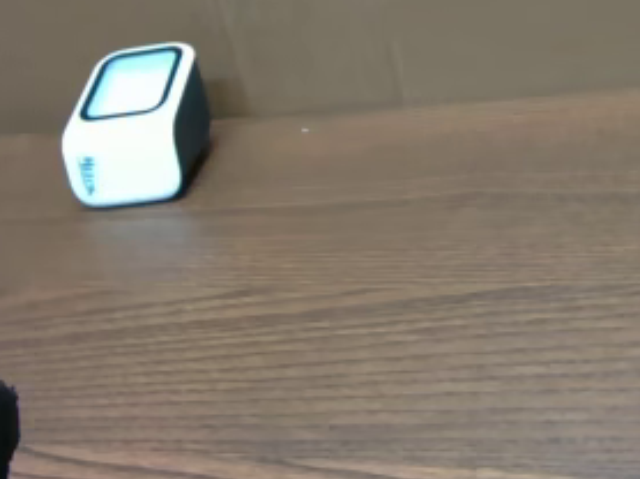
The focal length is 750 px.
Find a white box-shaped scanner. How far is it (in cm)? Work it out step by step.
Position in the image: (134, 143)
Edge pixels: (65, 133), (209, 117)
Span in the image = sqrt((209 - 65)**2 + (133 - 117)**2) = 145 px
Actual span ~ 11.2 cm
Depth = focal length * actual span / span in the image = 750 * 11.2 / 145 = 57.9 cm
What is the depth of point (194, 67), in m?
0.606
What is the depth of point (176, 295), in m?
0.453
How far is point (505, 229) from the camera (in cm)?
45.7
